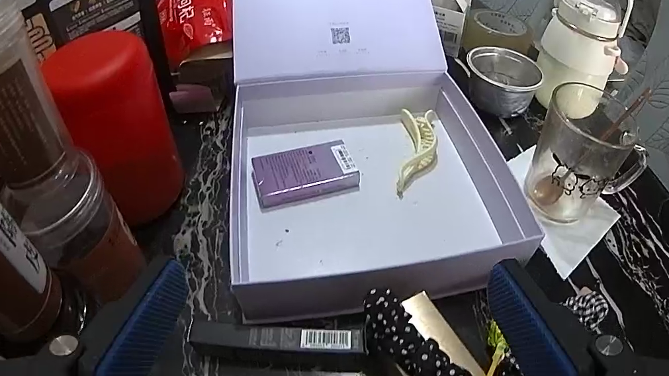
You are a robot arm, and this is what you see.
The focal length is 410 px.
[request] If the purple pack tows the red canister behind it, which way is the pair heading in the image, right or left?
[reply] right
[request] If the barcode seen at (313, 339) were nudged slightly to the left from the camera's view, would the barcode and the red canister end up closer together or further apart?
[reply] closer together
